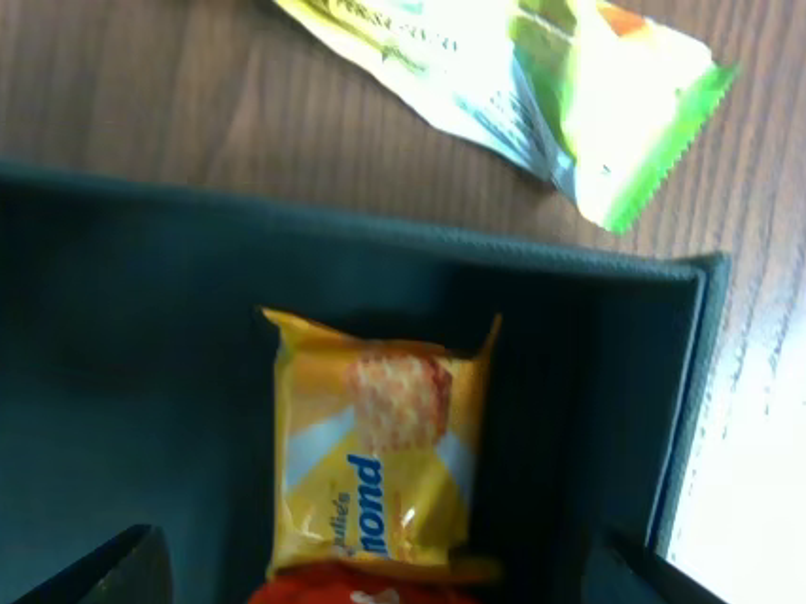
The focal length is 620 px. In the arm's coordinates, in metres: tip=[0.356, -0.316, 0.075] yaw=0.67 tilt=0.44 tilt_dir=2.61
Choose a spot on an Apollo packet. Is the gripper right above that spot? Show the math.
Apollo packet: pixel (564, 82)
Where the gripper would land: (407, 471)
Gap right in the image: about 0.035 m
Gap up in the image: about 0.091 m
Image right, in the arm's axes = (cos(yaw), sin(yaw)) = (cos(0.67), sin(0.67)) = (0.784, 0.621)
Image up, in the arm's axes = (-sin(yaw), cos(yaw)) = (-0.621, 0.784)
Move = gap right * image right + gap up * image up = 0.035 * (0.784, 0.621) + 0.091 * (-0.621, 0.784) = (-0.029, 0.093) m
Target = tip + move = (0.356, -0.316) + (-0.029, 0.093) = (0.327, -0.223) m
Distance to move = sqrt((-0.029)^2 + 0.093^2) = 0.097 m
Lined up (within 0.02 m)? 0.097 >= 0.02, so no
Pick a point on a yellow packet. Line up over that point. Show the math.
Yellow packet: pixel (379, 398)
Where the gripper would land: (407, 471)
Gap right in the image: about -0.007 m
Gap up in the image: about 0.018 m
Image right, in the arm's axes = (cos(yaw), sin(yaw)) = (cos(0.67), sin(0.67)) = (0.784, 0.621)
Image up, in the arm's axes = (-sin(yaw), cos(yaw)) = (-0.621, 0.784)
Move = gap right * image right + gap up * image up = -0.007 * (0.784, 0.621) + 0.018 * (-0.621, 0.784) = (-0.017, 0.010) m
Target = tip + move = (0.356, -0.316) + (-0.017, 0.010) = (0.339, -0.306) m
Distance to move = sqrt((-0.017)^2 + 0.010^2) = 0.01972 m
Already lined up (within 0.02 m)? 0.01972 < 0.02, so yes
